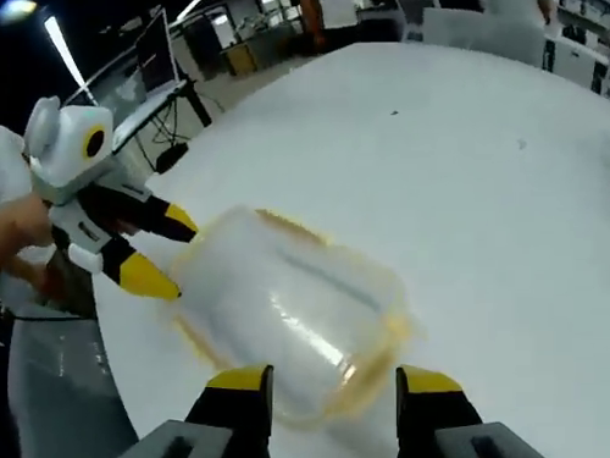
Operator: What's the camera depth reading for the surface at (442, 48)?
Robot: Estimated at 24.4 inches.
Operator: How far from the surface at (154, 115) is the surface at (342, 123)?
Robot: About 19.9 inches apart.
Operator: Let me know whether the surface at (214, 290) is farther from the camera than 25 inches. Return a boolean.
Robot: false
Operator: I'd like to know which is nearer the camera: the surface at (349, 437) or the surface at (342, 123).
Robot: The surface at (349, 437), by the look of it.
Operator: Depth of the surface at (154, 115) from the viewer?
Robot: Looks like 21.9 inches.
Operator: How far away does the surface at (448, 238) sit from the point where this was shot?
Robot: The surface at (448, 238) sits about 8.4 inches away.
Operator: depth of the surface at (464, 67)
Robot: 18.5 inches or so.
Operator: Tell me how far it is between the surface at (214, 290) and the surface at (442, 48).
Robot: I'd say 37.0 inches.
